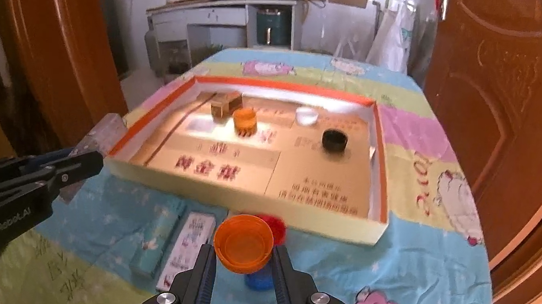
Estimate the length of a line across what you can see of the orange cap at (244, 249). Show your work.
Physical size ~ 3.1 cm
Edge pixels: (238, 215), (249, 273)
Size in the image = sqrt((249 - 238)**2 + (273 - 215)**2) = 59 px
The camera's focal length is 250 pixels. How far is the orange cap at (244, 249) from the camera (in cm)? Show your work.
Depth = focal length * physical size / size in the image = 250 * 3.1 / 59 = 13.1 cm
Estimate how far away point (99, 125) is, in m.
0.168
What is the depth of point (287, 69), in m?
0.482
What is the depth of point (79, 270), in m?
0.184
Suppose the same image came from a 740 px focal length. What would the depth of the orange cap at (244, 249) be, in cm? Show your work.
Depth = focal length * physical size / size in the image = 740 * 3.1 / 59 = 38.9 cm
